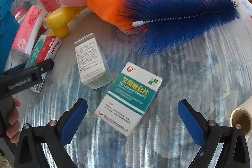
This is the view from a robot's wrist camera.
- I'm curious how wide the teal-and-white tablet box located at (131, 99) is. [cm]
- about 3.7 cm
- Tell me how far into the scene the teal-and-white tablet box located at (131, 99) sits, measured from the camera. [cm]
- about 8.9 cm
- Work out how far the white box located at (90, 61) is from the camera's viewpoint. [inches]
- about 4.5 in
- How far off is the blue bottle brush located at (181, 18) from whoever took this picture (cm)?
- about 12.1 cm
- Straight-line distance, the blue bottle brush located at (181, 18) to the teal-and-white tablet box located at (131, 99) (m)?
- about 0.115 m
